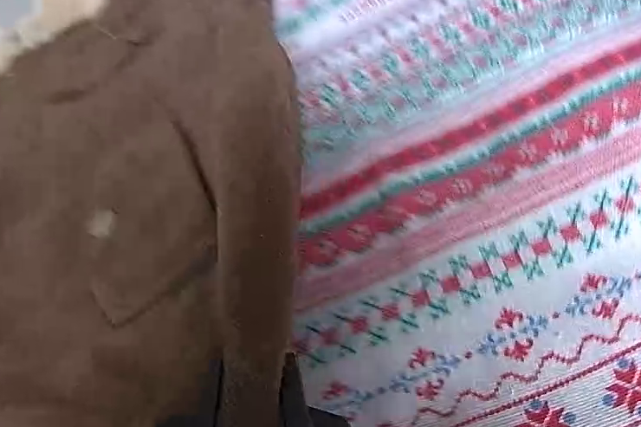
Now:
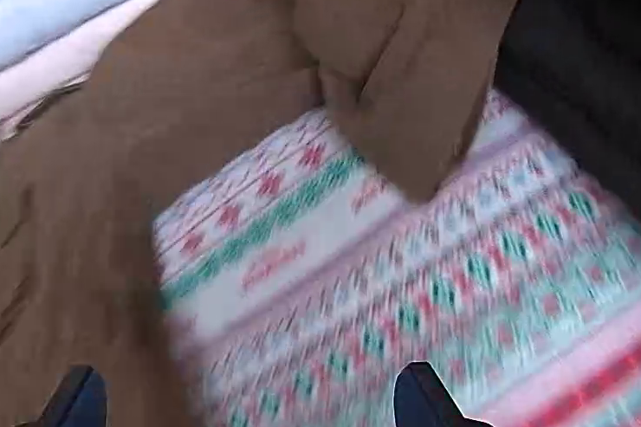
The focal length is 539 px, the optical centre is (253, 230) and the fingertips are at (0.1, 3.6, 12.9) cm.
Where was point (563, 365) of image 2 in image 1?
[605, 40]
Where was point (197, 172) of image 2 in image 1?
out of view
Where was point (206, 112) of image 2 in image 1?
out of view
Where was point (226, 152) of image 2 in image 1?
out of view
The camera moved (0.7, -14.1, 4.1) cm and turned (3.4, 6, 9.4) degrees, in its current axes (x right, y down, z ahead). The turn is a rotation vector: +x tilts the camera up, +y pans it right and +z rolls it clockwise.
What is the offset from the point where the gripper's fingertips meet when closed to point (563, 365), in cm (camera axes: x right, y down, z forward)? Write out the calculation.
In image 1: (605, 40)
Lens distortion: too large to triangulate
Depth ~ 16.4 cm
Right of the camera ~ 11.0 cm
Down from the camera ~ 4.8 cm
From the fingertips = (right, down, depth) - fingertips = (11.0, 4.8, 16.4) - (0.1, 3.6, 12.9) = (10.9, 1.2, 3.5) cm
If I closed now, would that point be between the fingertips? no
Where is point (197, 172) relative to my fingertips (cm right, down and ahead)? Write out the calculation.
In image 1: out of view, so can't triangulate
Depth ~ 32.4 cm
Right of the camera = (x - centre x) * depth / focal length = (197 - 253) * 32.4 / 539 = -3.4 cm
Down from the camera = (y - centre y) * depth / focal length = (172 - 230) * 32.4 / 539 = -3.5 cm
From the fingertips = (right, down, depth) - fingertips = (-3.4, -3.5, 32.4) - (0.1, 3.6, 12.9) = (-3.5, -7.1, 19.5) cm
If I closed now, would that point be between the fingertips? no
